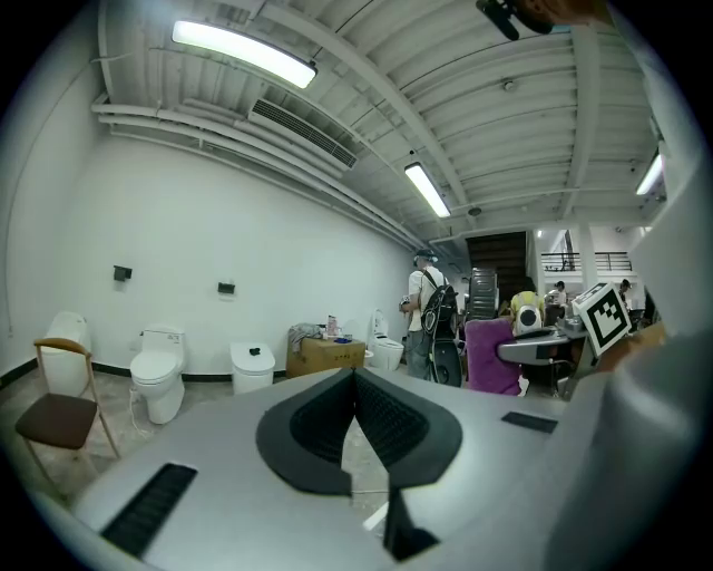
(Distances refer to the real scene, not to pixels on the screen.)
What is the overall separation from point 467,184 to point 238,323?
3535 millimetres

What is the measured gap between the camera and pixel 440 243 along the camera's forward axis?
12.008ft

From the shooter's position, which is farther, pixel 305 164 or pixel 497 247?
pixel 497 247

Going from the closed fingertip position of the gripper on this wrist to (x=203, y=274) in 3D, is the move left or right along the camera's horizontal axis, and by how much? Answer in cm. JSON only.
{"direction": "left", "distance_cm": 155.4}

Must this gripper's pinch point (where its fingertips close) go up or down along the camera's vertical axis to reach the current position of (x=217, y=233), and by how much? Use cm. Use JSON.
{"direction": "up", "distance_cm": 63.0}

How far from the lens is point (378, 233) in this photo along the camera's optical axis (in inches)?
127.95

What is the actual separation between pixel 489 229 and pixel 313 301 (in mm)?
3455

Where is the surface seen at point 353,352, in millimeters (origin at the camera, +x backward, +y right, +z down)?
(-1686, -10, 679)

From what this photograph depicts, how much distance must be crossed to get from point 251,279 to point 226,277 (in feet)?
0.885

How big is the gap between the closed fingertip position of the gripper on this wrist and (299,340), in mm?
1801

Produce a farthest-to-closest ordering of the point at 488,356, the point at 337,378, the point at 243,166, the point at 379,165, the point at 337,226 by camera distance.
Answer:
1. the point at 337,226
2. the point at 379,165
3. the point at 243,166
4. the point at 488,356
5. the point at 337,378

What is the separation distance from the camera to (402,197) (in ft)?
8.662

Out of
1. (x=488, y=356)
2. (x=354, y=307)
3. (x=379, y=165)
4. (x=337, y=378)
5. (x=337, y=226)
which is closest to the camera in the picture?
(x=337, y=378)

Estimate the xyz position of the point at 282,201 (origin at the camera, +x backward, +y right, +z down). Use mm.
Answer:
(-1946, -935, -1121)

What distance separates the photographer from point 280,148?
1.415 m

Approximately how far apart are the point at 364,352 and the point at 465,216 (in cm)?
313.9

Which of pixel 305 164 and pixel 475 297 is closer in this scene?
pixel 305 164

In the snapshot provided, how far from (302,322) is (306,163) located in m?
1.972

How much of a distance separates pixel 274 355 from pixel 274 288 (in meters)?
0.838

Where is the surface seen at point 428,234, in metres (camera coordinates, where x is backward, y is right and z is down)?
(-3.571, 1.679, -1.211)

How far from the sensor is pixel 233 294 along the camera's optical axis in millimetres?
1599

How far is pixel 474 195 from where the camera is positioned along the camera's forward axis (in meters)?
2.179

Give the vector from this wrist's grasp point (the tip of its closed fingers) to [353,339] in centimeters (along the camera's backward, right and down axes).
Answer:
(-183.5, -2.0, 56.1)

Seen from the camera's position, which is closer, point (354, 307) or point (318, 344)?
point (318, 344)

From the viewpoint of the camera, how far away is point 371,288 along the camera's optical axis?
3.103 m

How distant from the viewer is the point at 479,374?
207 millimetres

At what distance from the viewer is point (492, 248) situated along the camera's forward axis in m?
3.131
